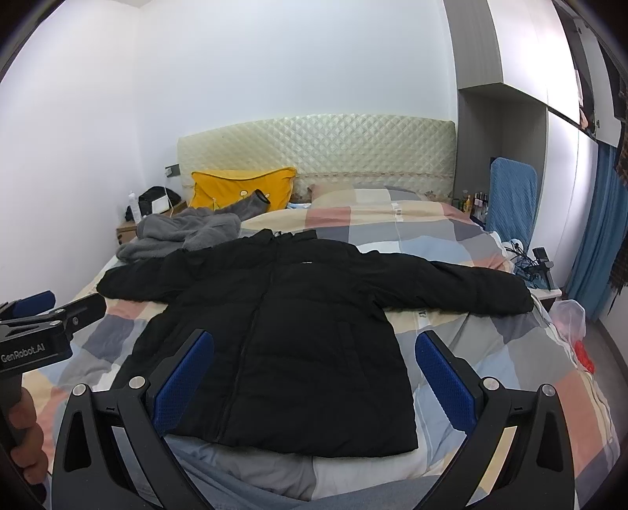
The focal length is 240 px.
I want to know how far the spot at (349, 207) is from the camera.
Roughly 1045 mm

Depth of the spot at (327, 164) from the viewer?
Roughly 1293 mm

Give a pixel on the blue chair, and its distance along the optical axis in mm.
(510, 196), 860 mm

